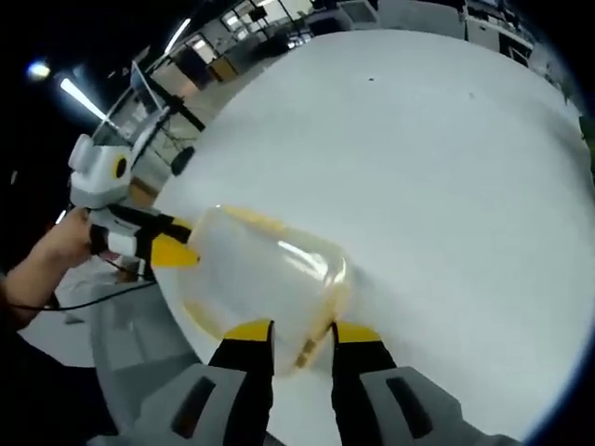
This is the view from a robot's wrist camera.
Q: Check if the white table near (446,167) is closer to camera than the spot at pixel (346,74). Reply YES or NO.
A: YES
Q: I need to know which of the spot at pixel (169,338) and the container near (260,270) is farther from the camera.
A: the spot at pixel (169,338)
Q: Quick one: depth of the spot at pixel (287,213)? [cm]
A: approx. 25.6 cm
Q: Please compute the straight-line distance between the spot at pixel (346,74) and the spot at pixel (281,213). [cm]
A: approx. 37.8 cm
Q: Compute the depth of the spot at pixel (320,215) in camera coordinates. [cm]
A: approx. 23.5 cm
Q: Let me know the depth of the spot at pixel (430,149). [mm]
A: approx. 202 mm
